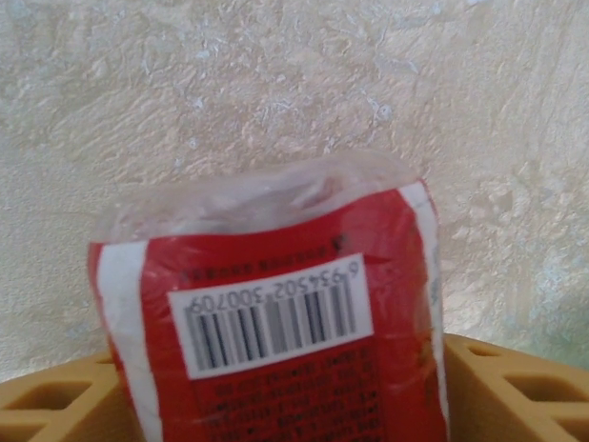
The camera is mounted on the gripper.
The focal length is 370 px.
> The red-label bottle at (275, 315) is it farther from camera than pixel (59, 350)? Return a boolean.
False
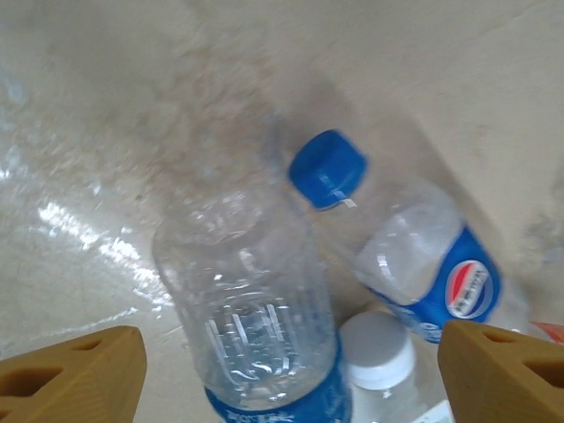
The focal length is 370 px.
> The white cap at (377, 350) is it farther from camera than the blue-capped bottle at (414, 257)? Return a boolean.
True
